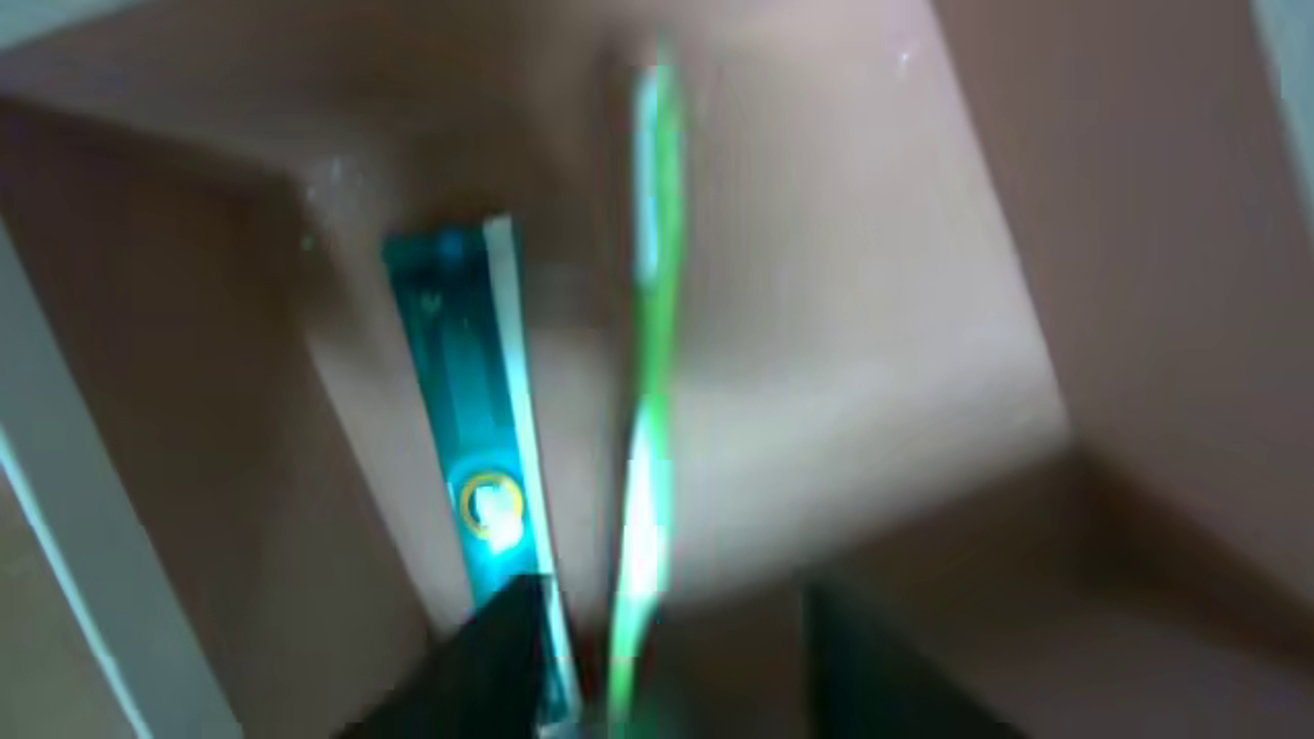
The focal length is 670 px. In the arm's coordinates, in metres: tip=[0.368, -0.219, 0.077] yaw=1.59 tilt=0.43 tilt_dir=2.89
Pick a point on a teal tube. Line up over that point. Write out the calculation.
Teal tube: at (469, 413)
Going straight down, the gripper lands at: (617, 485)
Gap right in the image ≈ -0.037 m
Gap up in the image ≈ 0.021 m
Image right, in the arm's axes = (cos(yaw), sin(yaw)) = (cos(1.59), sin(1.59)) = (-0.019, 1.000)
Image up, in the arm's axes = (-sin(yaw), cos(yaw)) = (-1.000, -0.019)
Move = gap right × image right + gap up × image up = -0.037 × (-0.019, 1.000) + 0.021 × (-1.000, -0.019) = (-0.020, -0.037) m
Goal = tip + move = (0.368, -0.219) + (-0.020, -0.037) = (0.348, -0.256) m
Distance to move = √((-0.020)² + (-0.037)²) = 0.042 m
Lined up before the move (within 0.02 m)? 0.042 ≥ 0.02, so no
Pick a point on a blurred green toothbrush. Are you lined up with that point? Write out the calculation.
Blurred green toothbrush: at (653, 349)
Going straight down, the gripper lands at: (617, 485)
Gap right in the image ≈ 0.009 m
Gap up in the image ≈ 0.036 m
Image right, in the arm's axes = (cos(yaw), sin(yaw)) = (cos(1.59), sin(1.59)) = (-0.019, 1.000)
Image up, in the arm's axes = (-sin(yaw), cos(yaw)) = (-1.000, -0.019)
Move = gap right × image right + gap up × image up = 0.009 × (-0.019, 1.000) + 0.036 × (-1.000, -0.019) = (-0.036, 0.008) m
Goal = tip + move = (0.368, -0.219) + (-0.036, 0.008) = (0.332, -0.211) m
Distance to move = √((-0.036)² + 0.008²) = 0.037 m
Lined up (within 0.02 m)? 0.037 ≥ 0.02, so no
